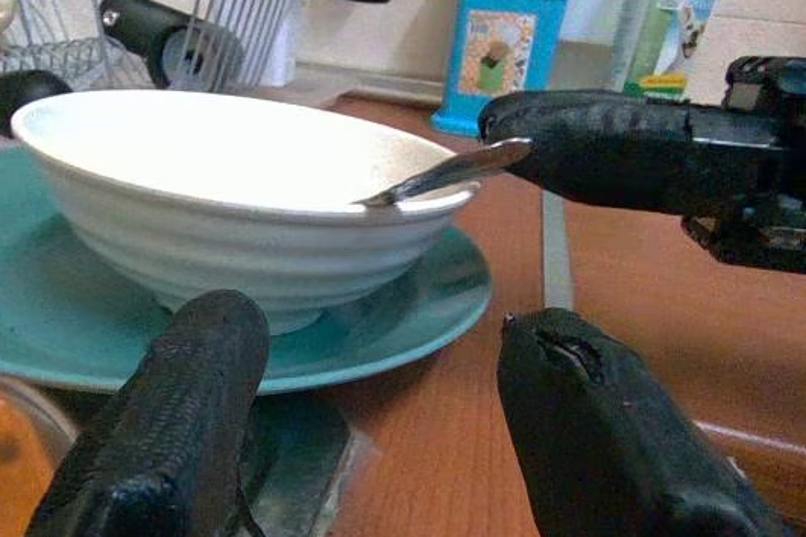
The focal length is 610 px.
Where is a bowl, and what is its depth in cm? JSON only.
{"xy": [275, 182], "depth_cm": 28.8}
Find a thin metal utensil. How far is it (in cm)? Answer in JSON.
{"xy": [466, 167], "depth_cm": 15.2}
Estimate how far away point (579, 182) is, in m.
0.175
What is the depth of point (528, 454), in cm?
8.8
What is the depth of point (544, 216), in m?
0.406
